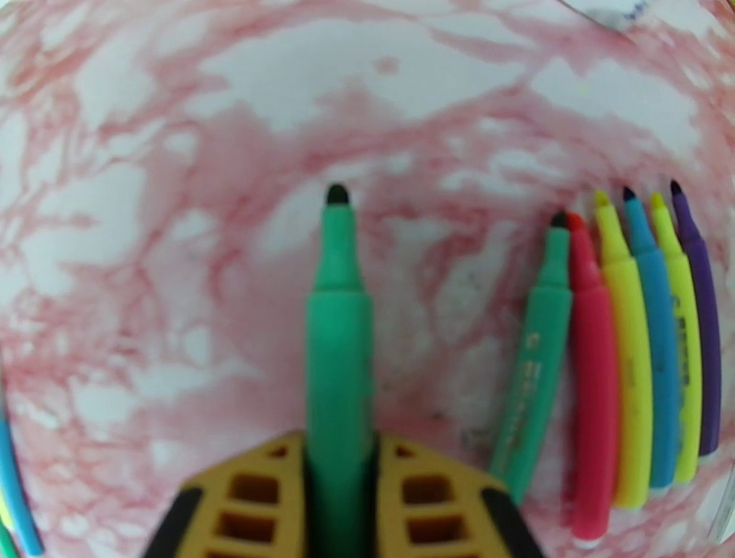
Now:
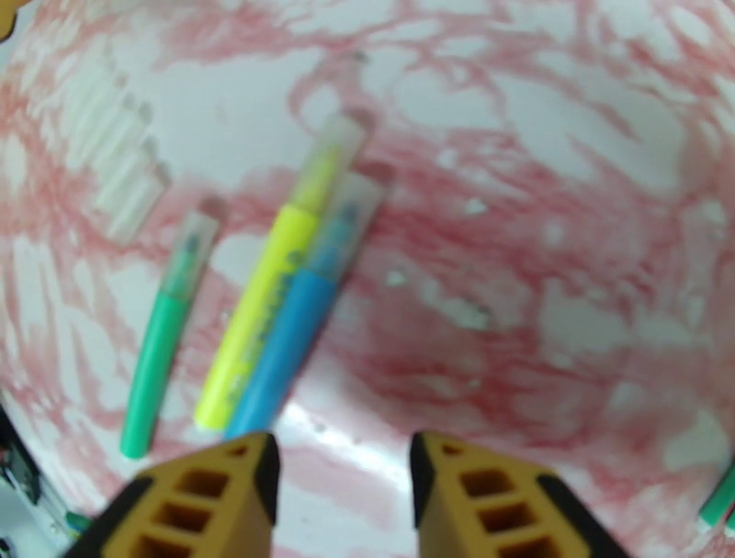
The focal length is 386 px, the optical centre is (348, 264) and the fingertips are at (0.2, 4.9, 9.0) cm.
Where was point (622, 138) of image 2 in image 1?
[86, 232]
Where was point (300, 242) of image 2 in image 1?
out of view
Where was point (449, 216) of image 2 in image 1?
[22, 359]
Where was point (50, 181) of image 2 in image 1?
out of view
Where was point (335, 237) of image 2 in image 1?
out of view
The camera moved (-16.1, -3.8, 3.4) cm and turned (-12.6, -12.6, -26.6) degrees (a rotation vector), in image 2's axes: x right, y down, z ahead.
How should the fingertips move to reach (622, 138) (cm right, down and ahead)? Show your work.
Same point in image 1: (86, 232)
Lens distortion: too large to triangulate
Depth ≈ 10.9 cm
Right of the camera ≈ 10.4 cm
Down from the camera ≈ -4.8 cm
Offset = (right, down, depth) − fingertips = (10.4, -4.8, 10.9) − (0.2, 4.9, 9.0) = (10.2, -9.7, 1.9) cm
Between the fingers? no
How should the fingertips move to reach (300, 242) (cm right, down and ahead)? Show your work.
Same point in image 1: out of view, so can't triangulate
Depth ≈ 12.9 cm
Right of the camera = (x − centre x) × depth / focal length = (300 − 348) × 12.9 / 386 = -1.6 cm
Down from the camera = (y − centre y) × depth / focal length = (242 − 264) × 12.9 / 386 = -0.7 cm
Offset = (right, down, depth) − fingertips = (-1.6, -0.7, 12.9) − (0.2, 4.9, 9.0) = (-1.8, -5.6, 3.9) cm
Between the fingers? no
